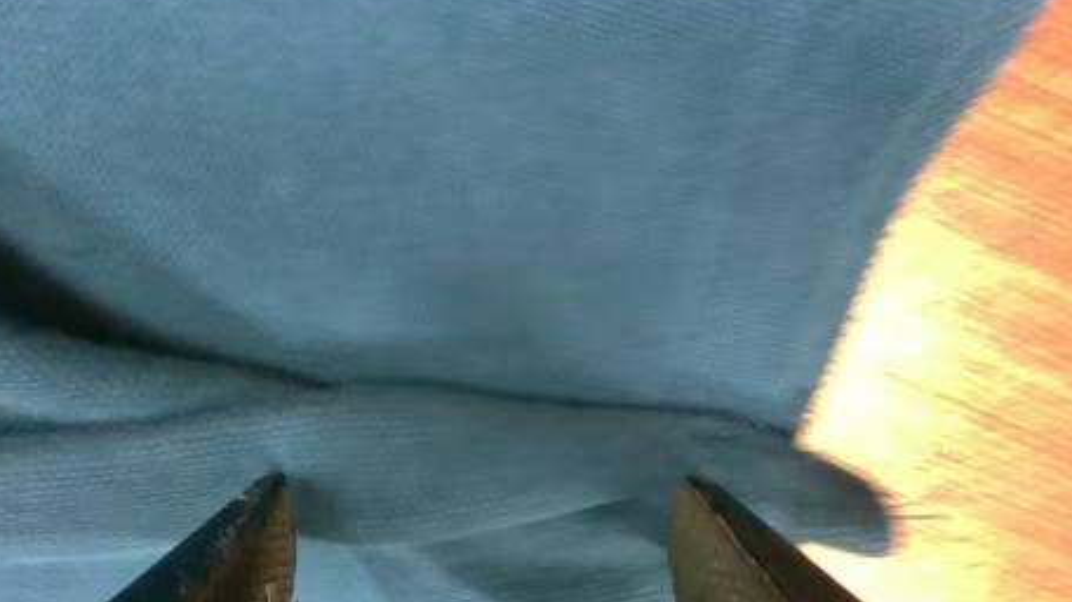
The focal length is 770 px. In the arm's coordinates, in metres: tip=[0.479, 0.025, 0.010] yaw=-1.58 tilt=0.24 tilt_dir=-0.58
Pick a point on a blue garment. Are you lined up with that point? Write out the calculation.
Blue garment: pixel (344, 146)
Going straight down, the gripper lands at: (488, 467)
Offset right in the image ≈ -0.017 m
Offset up in the image ≈ 0.045 m
Image right, in the arm's axes = (cos(yaw), sin(yaw)) = (cos(-1.58), sin(-1.58)) = (-0.009, -1.000)
Image up, in the arm's axes = (-sin(yaw), cos(yaw)) = (1.000, -0.009)
Move = offset right × image right + offset up × image up = -0.017 × (-0.009, -1.000) + 0.045 × (1.000, -0.009) = (0.045, 0.017) m
New position = tip + move = (0.479, 0.025) + (0.045, 0.017) = (0.524, 0.042) m
Length of the move = √(0.045² + 0.017²) = 0.048 m
Lined up (within 0.02 m)? 0.048 ≥ 0.02, so no
